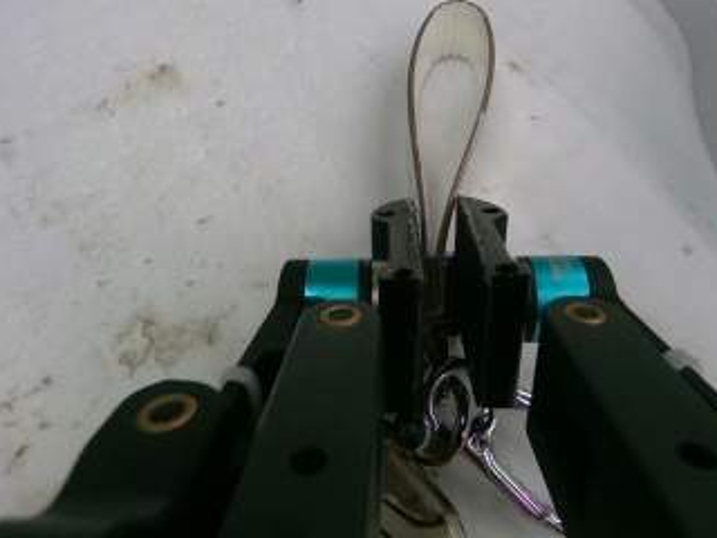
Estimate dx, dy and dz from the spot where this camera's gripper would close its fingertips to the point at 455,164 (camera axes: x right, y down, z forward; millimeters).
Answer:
(8, -34, 15)

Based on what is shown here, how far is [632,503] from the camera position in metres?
0.044

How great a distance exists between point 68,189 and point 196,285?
43 mm

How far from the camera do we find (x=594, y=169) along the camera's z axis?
0.413 ft

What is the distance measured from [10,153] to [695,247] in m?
0.175

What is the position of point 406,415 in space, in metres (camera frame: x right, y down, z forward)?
(0.008, 0.025, 0.081)

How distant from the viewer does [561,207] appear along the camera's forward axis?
0.121 m

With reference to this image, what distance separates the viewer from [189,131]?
0.431ft

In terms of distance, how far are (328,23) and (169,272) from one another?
8.9 centimetres

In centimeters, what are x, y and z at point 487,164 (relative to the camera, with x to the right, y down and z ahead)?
(3.4, -2.8, 12.6)

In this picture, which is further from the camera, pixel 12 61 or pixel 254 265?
pixel 12 61

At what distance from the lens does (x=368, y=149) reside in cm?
12.9

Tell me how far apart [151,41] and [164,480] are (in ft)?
0.448

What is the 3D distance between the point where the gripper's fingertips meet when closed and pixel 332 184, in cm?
3.9

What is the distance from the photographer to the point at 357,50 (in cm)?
14.3

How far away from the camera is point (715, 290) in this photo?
0.111m

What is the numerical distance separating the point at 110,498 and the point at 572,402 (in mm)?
50

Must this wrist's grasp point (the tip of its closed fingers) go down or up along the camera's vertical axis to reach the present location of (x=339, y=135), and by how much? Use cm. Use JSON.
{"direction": "up", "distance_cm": 4.2}

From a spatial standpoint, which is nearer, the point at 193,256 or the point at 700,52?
the point at 193,256

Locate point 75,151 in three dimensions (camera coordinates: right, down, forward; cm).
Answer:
(-7.2, -3.0, 12.9)

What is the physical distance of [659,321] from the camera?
108mm

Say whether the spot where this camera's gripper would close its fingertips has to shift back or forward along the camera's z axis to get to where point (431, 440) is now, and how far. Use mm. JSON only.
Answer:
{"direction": "back", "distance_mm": 22}

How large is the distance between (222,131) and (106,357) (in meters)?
0.063

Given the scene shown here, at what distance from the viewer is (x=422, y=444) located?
0.088 m
